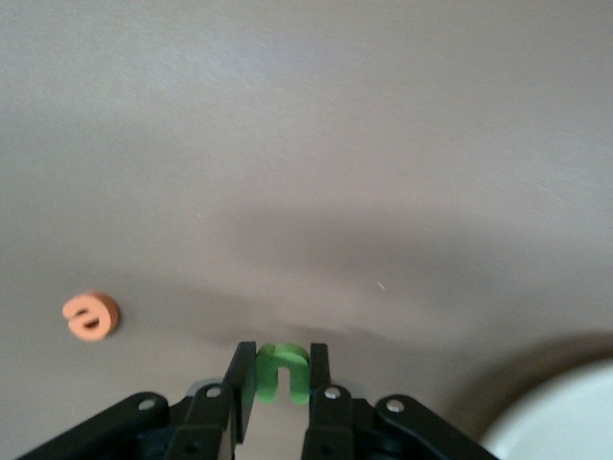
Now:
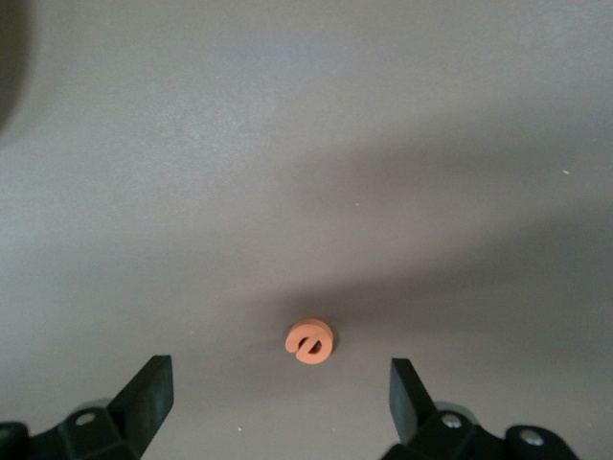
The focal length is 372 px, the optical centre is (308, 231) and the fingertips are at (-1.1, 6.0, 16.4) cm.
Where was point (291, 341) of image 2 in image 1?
[71, 306]
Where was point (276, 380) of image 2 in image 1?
[38, 337]
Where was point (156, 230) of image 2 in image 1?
out of view
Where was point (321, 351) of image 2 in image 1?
[96, 331]
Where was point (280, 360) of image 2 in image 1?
[51, 320]
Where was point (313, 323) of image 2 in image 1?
[102, 300]
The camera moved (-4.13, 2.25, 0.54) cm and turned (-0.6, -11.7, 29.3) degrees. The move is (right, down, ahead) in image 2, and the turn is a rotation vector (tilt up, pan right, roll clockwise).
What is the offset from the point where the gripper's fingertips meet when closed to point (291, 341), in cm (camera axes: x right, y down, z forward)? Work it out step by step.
Match in image 1: (71, 306)
Lens distortion: small
Without the rotation = (71, 306) rotated by (0.6, 11.7, -29.3) degrees = (222, 375)
Parallax in x = 222 - 291 = -69 px
Pixels from centre = 222 - 308 = -86 px
Depth = (focal length * move right - pixels from centre * move ahead) / parallax = (372 * (-4.13) - (-86) * 0.54) / (-69) = (-1536.36 - (-46.44)) / (-69) = -1489.92 / (-69) = 21.6 cm
Right of the camera = (x - centre x) * depth / focal length = (291 - 308) * 21.6 / 372 = -1.0 cm
Down from the camera = (y - centre y) * depth / focal length = (341 - 231) * 21.6 / 372 = 6.4 cm
Offset = (right, down, depth) - fingertips = (-1.0, 6.4, 21.6) - (-1.1, 6.0, 16.4) = (0.1, 0.4, 5.2) cm
Between the fingers? no
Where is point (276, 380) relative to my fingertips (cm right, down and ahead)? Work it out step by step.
Match in image 1: (38, 337)
Lens distortion: small
Without the rotation = (38, 337) rotated by (0.6, 11.7, -29.3) degrees = (211, 412)
Parallax in x = 211 - 276 = -65 px
Pixels from centre = 211 - 308 = -97 px
Depth = (focal length * move right - pixels from centre * move ahead) / parallax = (372 * (-4.13) - (-97) * 0.54) / (-65) = (-1536.36 - (-52.38)) / (-65) = -1483.98 / (-65) = 22.8 cm
Right of the camera = (x - centre x) * depth / focal length = (276 - 308) * 22.8 / 372 = -2.0 cm
Down from the camera = (y - centre y) * depth / focal length = (380 - 231) * 22.8 / 372 = 9.1 cm
Offset = (right, down, depth) - fingertips = (-2.0, 9.1, 22.8) - (-1.1, 6.0, 16.4) = (-0.9, 3.1, 6.4) cm
Between the fingers? no
